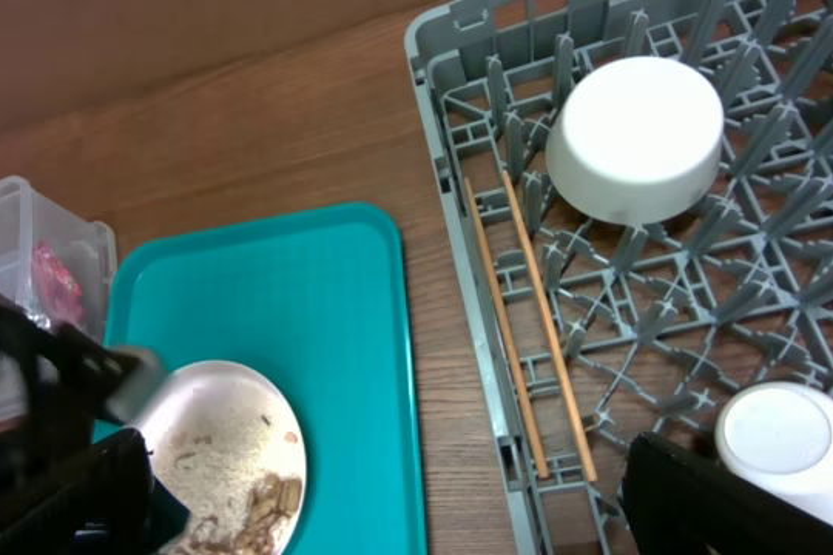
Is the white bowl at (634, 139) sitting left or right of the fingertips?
Easy: right.
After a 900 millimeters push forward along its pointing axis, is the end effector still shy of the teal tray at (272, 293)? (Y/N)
N
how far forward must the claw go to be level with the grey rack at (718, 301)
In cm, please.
Looks like 24.6 centimeters.
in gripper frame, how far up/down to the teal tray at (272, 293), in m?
Move the gripper 0.140 meters down.
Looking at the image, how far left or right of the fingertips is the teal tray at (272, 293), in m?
It's 0.109 meters left.
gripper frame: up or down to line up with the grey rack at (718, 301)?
You'd move down.
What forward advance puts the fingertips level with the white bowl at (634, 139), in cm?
26.3 centimeters ahead.
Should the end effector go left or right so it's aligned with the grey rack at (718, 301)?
My answer: right.
